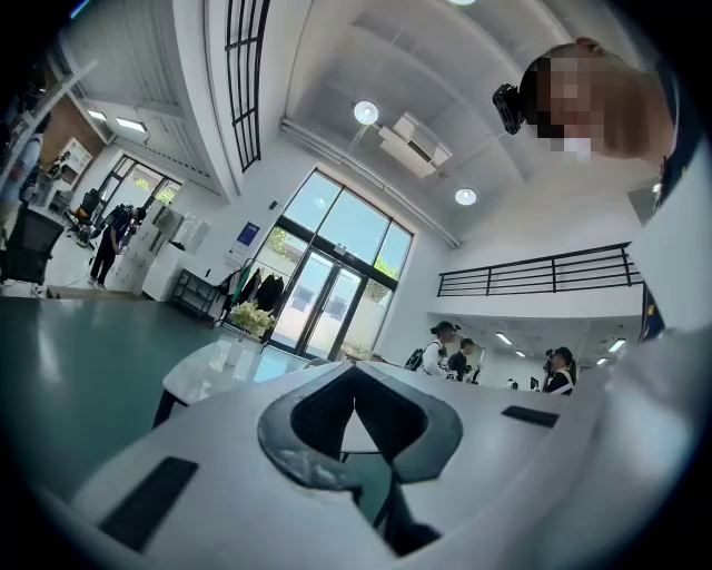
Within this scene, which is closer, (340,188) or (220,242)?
(220,242)

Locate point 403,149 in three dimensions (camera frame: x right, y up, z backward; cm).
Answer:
(115.2, 313.5, -329.3)

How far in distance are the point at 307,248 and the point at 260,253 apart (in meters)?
1.066

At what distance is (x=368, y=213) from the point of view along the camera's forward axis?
465.8cm

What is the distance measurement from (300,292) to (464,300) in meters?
4.178

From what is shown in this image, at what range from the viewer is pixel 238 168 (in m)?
2.433

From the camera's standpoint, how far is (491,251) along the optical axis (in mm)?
3832

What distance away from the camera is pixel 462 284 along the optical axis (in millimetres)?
4276

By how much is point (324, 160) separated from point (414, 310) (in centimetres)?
482.6

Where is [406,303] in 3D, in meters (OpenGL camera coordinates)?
(1.430, -0.600, -4.483)

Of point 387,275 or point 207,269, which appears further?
point 387,275

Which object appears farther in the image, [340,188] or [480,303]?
[340,188]

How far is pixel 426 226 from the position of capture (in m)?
4.993

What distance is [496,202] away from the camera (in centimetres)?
397.6

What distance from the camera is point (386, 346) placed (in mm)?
4096

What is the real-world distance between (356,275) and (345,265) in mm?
393

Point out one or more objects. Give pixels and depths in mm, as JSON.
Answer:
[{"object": "flowers", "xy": [250, 320], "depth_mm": 727}]

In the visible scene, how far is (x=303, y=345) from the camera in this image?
3.620 meters
